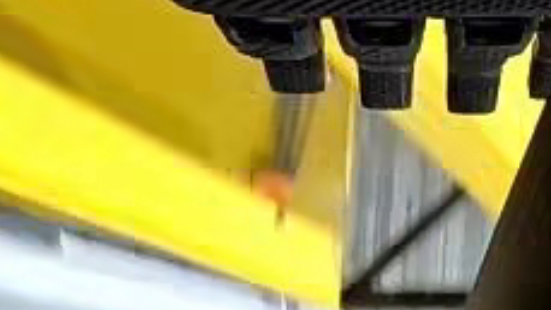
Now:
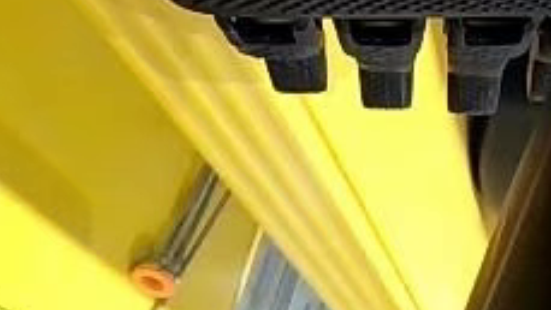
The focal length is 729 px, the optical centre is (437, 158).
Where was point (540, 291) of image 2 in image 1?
on the gripper
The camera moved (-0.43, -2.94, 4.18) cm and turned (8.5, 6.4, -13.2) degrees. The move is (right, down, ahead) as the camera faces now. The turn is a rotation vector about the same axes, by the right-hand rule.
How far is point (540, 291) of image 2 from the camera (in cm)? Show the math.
Match in image 1: it moves with the camera, so can't triangulate
Depth ≈ 6.5 cm
